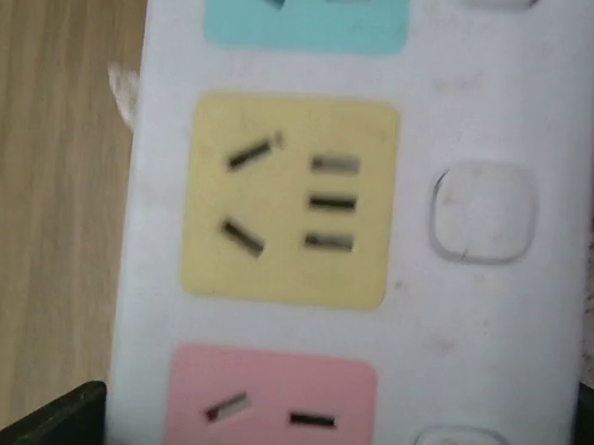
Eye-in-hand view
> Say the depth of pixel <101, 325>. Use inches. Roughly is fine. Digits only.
4
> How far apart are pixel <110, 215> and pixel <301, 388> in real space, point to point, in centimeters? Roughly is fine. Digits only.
7
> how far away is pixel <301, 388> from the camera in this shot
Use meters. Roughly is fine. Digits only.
0.08
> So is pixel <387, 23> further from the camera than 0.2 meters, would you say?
No
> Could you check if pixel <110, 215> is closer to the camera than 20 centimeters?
Yes
